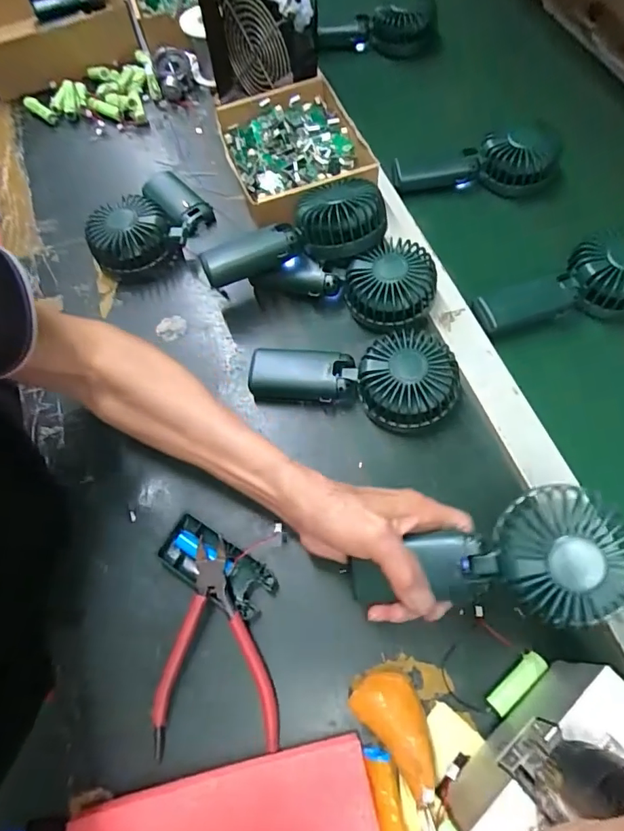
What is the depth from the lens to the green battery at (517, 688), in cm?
34.5
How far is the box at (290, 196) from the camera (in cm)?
54.6
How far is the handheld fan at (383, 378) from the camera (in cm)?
42.9
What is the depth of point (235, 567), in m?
0.37
